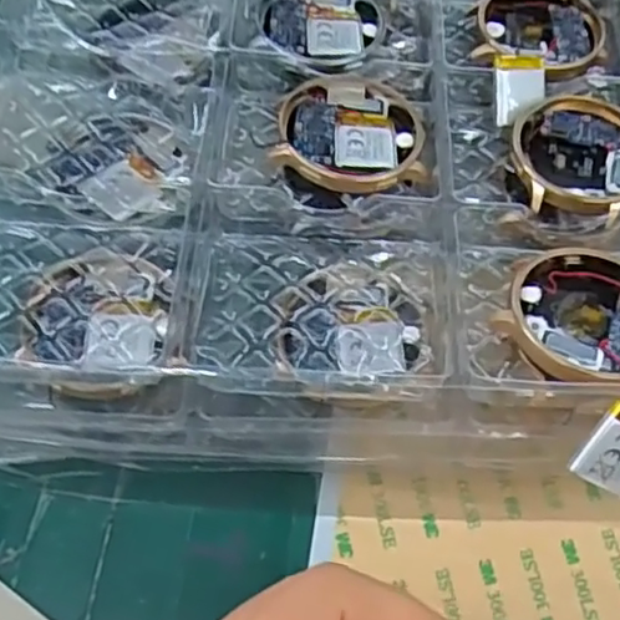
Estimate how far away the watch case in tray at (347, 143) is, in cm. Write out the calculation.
Edge pixels: (271, 150), (423, 149)
Physical size ≈ 4.8 cm
Size in the image = √((423 − 271)² + (150 − 149)²) = 152 px
Focal length ≈ 780 px
Depth = focal length × physical size / size in the image = 780 × 4.8 / 152 = 24.6 cm
